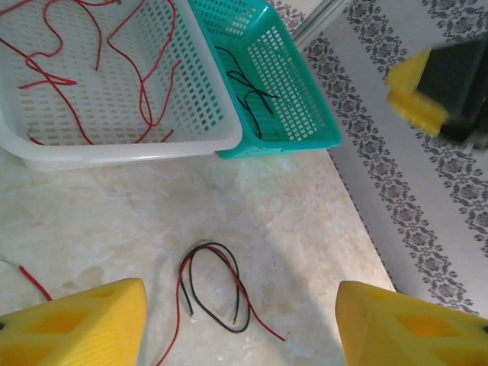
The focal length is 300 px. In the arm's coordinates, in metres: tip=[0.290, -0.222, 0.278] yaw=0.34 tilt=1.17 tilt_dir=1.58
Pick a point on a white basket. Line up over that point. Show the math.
White basket: at (200, 114)
Where the gripper would land: (60, 354)
Error right in the picture ~ 0.071 m
Error up in the picture ~ 0.289 m
Picture right, in the arm's axes = (cos(yaw), sin(yaw)) = (cos(0.34), sin(0.34)) = (0.943, 0.333)
Picture up, in the arm's axes = (-sin(yaw), cos(yaw)) = (-0.333, 0.943)
Move = error right * picture right + error up * picture up = 0.071 * (0.943, 0.333) + 0.289 * (-0.333, 0.943) = (-0.029, 0.296) m
New position = tip + move = (0.290, -0.222) + (-0.029, 0.296) = (0.261, 0.074) m
Distance to move = sqrt((-0.029)**2 + 0.296**2) = 0.297 m
Lined up to begin with (within 0.02 m)? 0.297 >= 0.02, so no
